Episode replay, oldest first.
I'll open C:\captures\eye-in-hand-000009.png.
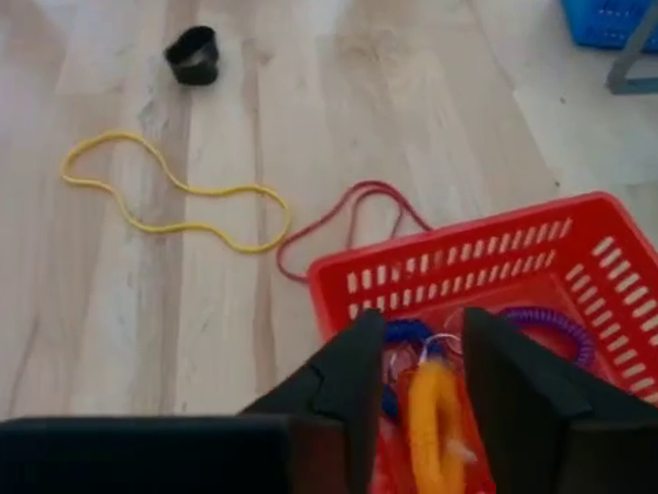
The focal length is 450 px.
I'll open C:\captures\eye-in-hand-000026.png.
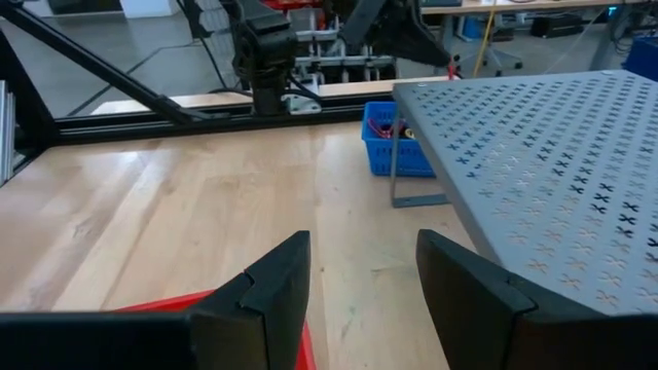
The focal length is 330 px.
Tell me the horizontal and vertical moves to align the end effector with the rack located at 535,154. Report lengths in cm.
right 11.1 cm / up 0.4 cm
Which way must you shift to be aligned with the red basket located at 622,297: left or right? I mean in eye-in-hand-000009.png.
right
